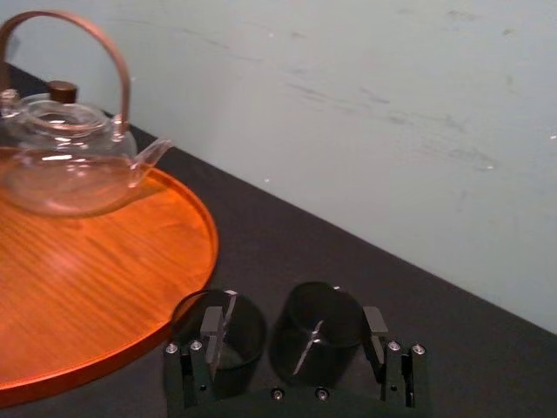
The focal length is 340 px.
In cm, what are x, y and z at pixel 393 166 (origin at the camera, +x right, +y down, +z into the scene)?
(14.9, -6.3, 45.0)

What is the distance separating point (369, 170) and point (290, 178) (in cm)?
12.0

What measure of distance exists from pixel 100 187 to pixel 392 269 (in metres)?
0.36

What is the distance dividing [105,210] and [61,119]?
0.336ft

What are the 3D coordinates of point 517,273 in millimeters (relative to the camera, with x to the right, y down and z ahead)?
(299, 74, 429)

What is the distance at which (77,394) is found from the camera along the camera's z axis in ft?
0.73

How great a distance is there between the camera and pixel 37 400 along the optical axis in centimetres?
21.3

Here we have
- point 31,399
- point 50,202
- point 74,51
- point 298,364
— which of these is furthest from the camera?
point 74,51

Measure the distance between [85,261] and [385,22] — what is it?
41.2 centimetres

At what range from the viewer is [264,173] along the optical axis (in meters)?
0.54

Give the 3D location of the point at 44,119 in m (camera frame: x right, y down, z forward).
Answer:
(-0.227, -0.091, 0.328)

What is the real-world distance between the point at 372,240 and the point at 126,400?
0.37 m

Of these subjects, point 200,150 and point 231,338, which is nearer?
point 231,338

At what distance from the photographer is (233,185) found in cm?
52.1

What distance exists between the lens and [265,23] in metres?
0.46

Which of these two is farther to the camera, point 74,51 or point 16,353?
point 74,51

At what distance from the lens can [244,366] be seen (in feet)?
0.69

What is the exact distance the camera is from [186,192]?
44.0 cm

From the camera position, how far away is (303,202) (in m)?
0.53

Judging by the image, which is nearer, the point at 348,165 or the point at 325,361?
the point at 325,361

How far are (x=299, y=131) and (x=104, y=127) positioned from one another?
25.2 centimetres

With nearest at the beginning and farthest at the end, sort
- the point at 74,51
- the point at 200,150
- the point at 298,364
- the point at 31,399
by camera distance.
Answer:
1. the point at 31,399
2. the point at 298,364
3. the point at 200,150
4. the point at 74,51

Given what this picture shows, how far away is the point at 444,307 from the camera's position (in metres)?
0.41
